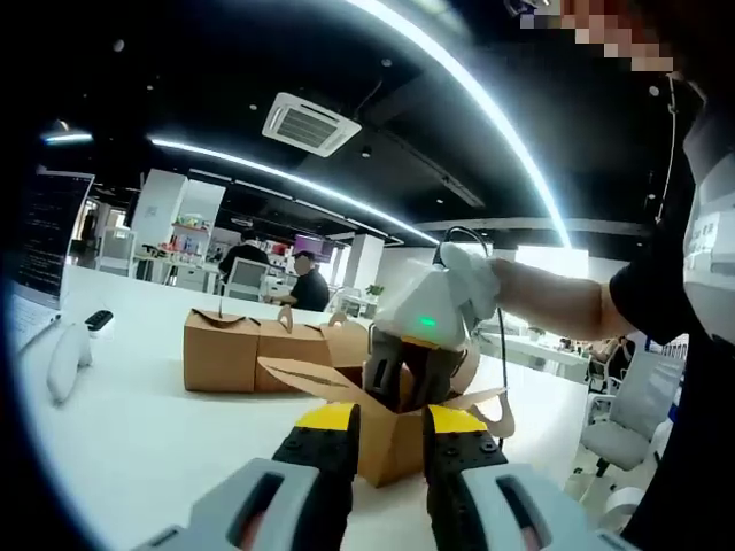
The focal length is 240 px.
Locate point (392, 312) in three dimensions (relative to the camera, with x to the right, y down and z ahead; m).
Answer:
(0.005, 0.011, 0.158)

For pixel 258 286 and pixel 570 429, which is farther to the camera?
pixel 258 286

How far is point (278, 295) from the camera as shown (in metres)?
2.369

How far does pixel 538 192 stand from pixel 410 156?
5.908ft

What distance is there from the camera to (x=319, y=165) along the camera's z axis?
3076mm

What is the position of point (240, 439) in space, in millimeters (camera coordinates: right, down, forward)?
(-136, 136, 169)

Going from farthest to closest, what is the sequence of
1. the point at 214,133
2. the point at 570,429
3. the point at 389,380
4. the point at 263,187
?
1. the point at 263,187
2. the point at 214,133
3. the point at 570,429
4. the point at 389,380

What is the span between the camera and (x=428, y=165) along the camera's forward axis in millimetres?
2731

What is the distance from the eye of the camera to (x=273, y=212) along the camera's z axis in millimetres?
5097

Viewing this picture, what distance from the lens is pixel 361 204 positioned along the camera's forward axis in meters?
4.085

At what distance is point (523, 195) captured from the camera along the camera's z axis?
282.7 centimetres

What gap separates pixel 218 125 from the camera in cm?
190.9

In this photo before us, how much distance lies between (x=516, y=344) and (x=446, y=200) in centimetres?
254.2

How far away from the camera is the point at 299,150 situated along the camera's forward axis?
268.3 cm

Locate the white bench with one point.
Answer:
[139,425]

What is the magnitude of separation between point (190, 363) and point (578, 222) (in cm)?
419.1

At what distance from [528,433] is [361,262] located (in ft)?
16.208

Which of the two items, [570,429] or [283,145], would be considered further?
[283,145]
